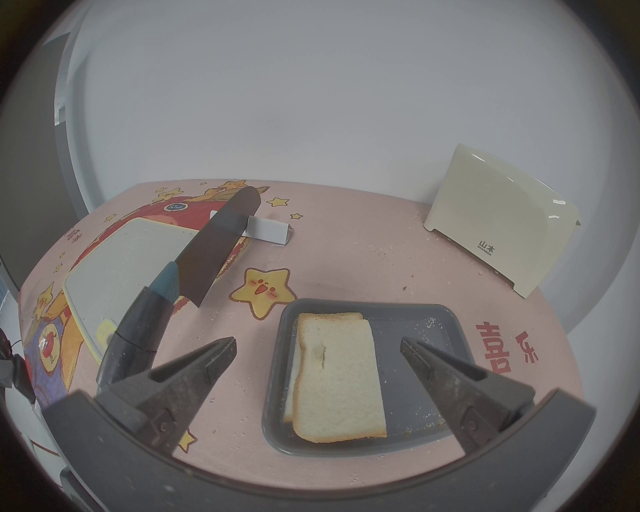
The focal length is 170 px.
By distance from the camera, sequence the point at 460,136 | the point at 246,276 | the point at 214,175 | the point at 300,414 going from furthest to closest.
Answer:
the point at 214,175, the point at 460,136, the point at 246,276, the point at 300,414

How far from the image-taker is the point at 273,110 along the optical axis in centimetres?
30.5

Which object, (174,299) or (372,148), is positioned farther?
(372,148)

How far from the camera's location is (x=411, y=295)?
167 mm

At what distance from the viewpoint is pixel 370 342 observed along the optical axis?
0.112m

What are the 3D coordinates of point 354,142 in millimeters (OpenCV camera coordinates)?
(79, -251, 336)

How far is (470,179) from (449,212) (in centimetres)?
6.4

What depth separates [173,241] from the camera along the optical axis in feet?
0.648

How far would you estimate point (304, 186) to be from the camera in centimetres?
38.8

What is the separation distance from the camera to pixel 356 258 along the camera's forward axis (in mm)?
206

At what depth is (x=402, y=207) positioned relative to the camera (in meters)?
0.351

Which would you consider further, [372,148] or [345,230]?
[372,148]

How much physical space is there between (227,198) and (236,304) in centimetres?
26.0

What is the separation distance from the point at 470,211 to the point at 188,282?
1.166ft

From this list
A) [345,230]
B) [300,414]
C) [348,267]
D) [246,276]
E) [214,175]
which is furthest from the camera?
[214,175]

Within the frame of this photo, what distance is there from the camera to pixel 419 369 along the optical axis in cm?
7.4

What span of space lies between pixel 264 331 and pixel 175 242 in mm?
184

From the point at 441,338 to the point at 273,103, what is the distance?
49.1cm

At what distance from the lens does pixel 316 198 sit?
0.338 metres

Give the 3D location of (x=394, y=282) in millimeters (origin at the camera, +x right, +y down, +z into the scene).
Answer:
(83, 29, 179)

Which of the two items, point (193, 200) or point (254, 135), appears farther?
point (254, 135)

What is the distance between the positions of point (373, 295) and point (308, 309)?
6.9 centimetres

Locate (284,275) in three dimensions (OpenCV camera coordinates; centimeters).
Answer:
(-3.6, 2.0, 17.5)
